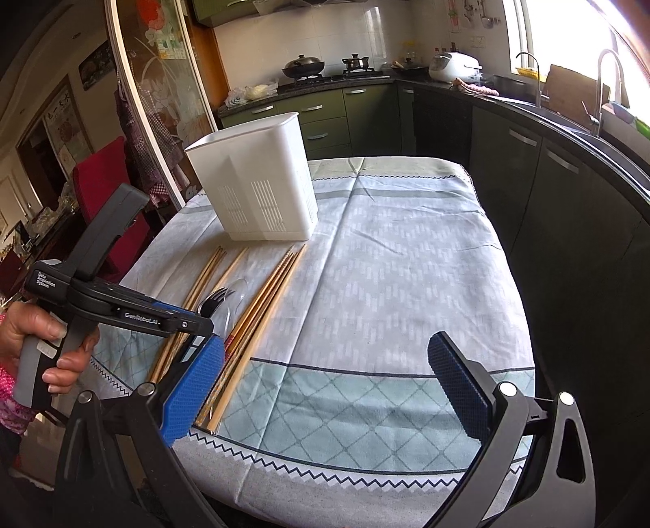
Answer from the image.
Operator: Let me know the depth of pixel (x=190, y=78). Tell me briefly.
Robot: Approximately 102.5 cm.
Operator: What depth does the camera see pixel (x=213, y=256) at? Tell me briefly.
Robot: The camera is 34.3 cm from pixel (x=213, y=256).
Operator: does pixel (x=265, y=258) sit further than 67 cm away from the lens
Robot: No.
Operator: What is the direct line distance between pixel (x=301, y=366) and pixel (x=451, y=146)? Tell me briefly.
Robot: I get 126.2 cm.
